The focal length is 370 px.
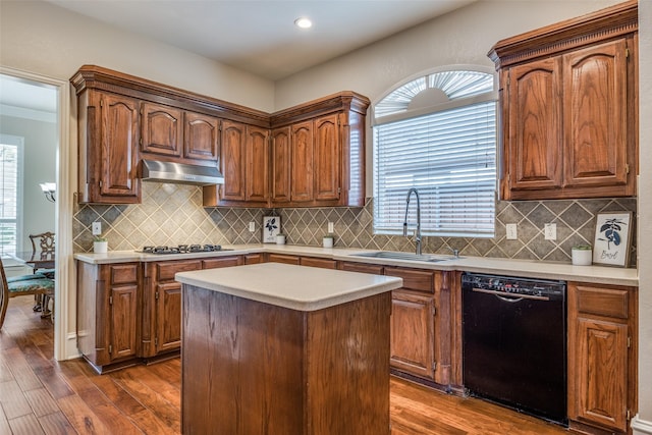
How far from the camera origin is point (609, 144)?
7.25 feet

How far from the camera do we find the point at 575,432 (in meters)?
2.12

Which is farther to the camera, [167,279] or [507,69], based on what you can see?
[167,279]

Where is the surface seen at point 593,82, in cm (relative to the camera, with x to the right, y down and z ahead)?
(163, -82, 227)

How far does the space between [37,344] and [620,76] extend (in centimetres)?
510

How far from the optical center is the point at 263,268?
2.13 metres

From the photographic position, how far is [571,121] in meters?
2.34

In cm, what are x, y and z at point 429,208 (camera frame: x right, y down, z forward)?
(94, -8, 337)

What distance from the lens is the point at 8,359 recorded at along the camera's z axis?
125 inches

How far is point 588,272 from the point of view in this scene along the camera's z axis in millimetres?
2154

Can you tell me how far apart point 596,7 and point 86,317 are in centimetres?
450

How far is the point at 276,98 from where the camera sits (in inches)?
193

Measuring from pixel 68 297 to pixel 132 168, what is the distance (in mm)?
1254

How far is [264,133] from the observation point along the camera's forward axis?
442 cm

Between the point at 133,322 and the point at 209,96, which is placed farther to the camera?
the point at 209,96

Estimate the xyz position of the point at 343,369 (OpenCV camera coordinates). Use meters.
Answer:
(0.07, 0.62, 1.51)

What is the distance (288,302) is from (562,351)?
5.75 ft

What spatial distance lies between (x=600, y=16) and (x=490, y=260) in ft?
5.48

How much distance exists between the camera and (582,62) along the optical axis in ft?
7.56

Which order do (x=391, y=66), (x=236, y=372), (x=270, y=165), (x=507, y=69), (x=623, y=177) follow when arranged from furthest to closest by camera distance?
1. (x=270, y=165)
2. (x=391, y=66)
3. (x=507, y=69)
4. (x=623, y=177)
5. (x=236, y=372)

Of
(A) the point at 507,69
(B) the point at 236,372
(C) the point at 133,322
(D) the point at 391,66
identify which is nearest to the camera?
(B) the point at 236,372

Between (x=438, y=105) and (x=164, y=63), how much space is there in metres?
2.80

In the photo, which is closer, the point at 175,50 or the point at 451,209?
the point at 451,209
